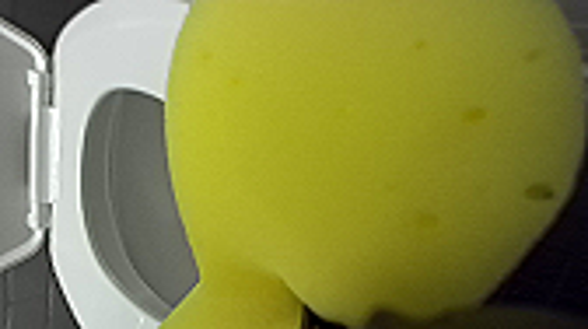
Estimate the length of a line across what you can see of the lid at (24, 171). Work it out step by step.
Real size ≈ 28.8 cm
Opposite edges: (24, 36), (24, 257)
Size in the image = 257 − 36 = 221 px
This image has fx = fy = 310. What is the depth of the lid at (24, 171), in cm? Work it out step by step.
Distance = focal length × real size / size in the image = 310 × 28.8 / 221 = 40.4 cm
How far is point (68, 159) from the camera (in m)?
0.38
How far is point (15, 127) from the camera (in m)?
0.38
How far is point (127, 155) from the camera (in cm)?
41.8
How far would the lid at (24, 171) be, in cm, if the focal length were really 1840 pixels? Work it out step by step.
Distance = focal length × real size / size in the image = 1840 × 28.8 / 221 = 239.8 cm
